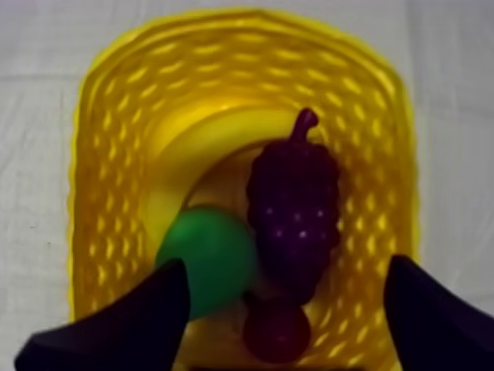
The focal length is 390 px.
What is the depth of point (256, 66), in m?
0.237
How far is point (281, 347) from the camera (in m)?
0.235
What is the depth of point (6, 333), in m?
0.219
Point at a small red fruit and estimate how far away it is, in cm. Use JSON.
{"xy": [276, 334], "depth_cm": 23.5}
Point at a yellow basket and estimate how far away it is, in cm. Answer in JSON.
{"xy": [109, 148], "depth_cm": 19.7}
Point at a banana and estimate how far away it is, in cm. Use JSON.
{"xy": [221, 142], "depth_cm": 24.6}
